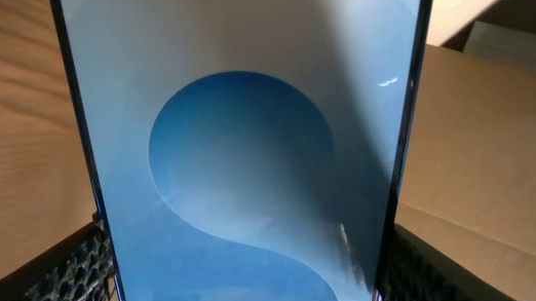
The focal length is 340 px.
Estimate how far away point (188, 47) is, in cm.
7.3
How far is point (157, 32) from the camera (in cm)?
7.2
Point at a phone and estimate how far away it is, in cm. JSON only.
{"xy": [241, 41], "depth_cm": 7.2}
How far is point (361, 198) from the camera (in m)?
0.082
